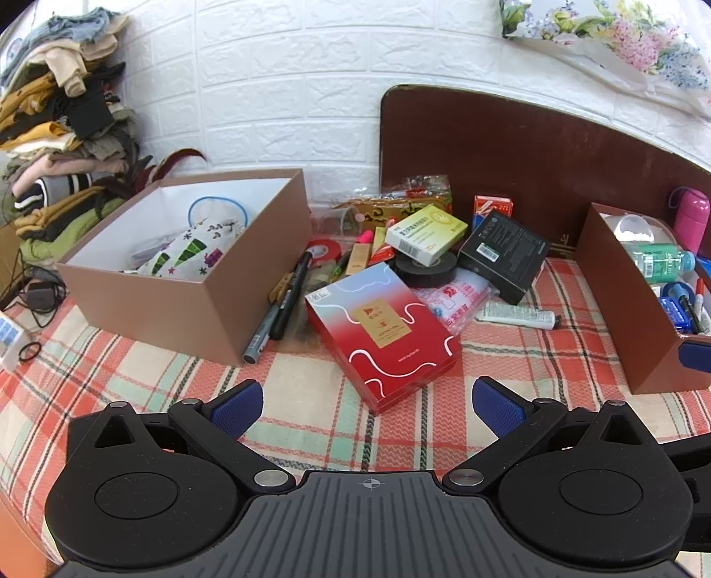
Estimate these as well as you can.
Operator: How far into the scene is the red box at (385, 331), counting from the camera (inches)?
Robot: It's 12.5 in away.
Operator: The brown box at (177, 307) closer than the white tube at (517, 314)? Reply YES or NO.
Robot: YES.
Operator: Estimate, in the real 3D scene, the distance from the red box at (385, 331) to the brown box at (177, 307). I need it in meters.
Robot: It's about 0.206 m.
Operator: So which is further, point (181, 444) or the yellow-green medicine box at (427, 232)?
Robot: The yellow-green medicine box at (427, 232) lies farther out.
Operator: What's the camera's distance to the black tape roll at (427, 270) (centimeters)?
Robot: It's 39.4 cm away.
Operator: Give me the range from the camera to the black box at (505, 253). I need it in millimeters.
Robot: The depth is 401 mm.
